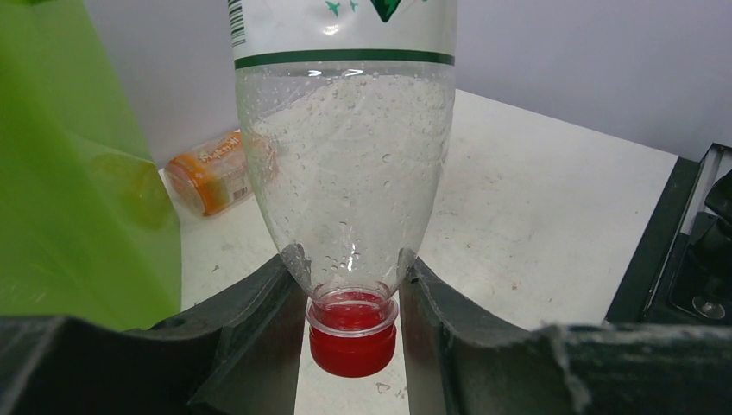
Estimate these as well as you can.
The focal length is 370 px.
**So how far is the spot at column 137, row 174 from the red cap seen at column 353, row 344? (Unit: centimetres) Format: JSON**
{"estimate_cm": 40.9}

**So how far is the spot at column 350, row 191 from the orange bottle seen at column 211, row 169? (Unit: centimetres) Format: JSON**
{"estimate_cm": 51.5}

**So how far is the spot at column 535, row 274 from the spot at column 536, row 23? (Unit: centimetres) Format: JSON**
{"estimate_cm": 52.3}

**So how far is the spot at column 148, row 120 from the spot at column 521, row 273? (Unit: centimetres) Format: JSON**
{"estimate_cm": 63.9}

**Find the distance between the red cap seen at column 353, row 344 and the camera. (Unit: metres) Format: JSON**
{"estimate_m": 0.115}

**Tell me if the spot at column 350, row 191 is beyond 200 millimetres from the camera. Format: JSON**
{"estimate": false}

